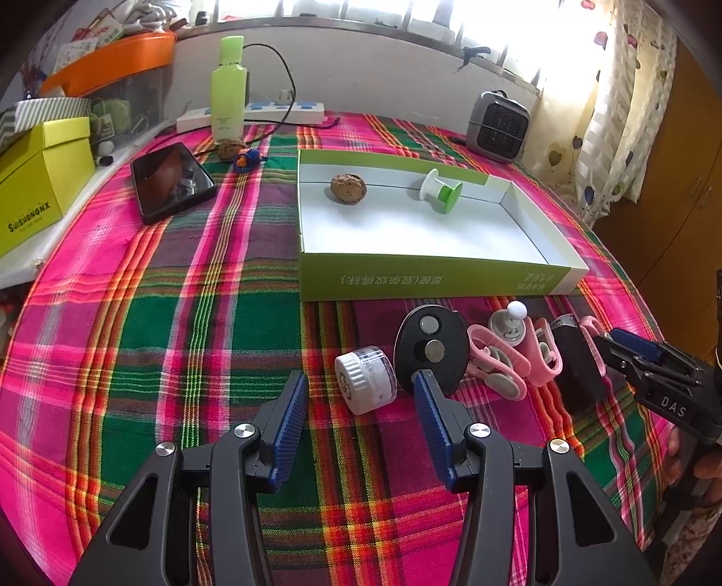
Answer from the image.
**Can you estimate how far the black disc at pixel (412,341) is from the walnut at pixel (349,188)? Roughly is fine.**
The direct distance between the walnut at pixel (349,188) and the black disc at pixel (412,341) works out to 6in.

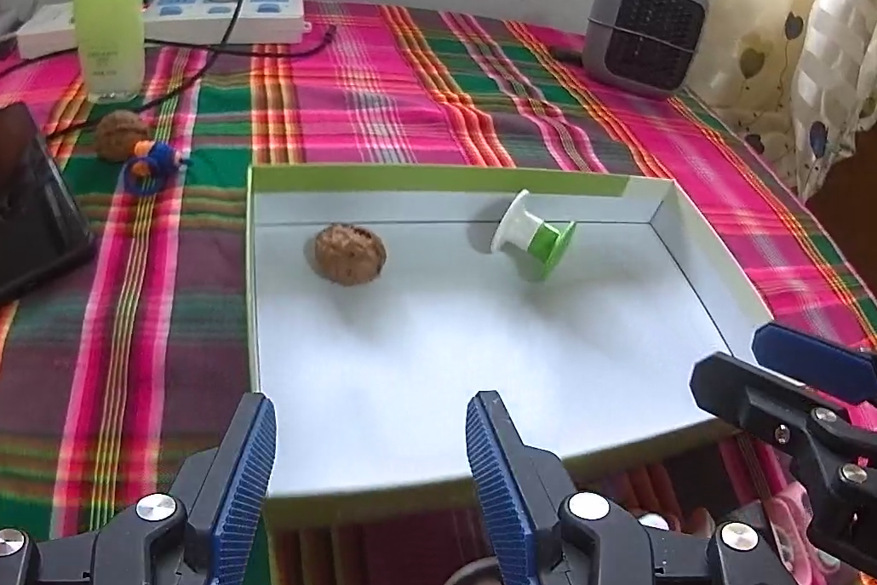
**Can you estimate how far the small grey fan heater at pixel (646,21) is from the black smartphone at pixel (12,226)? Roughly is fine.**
The direct distance between the black smartphone at pixel (12,226) and the small grey fan heater at pixel (646,21) works out to 20in.

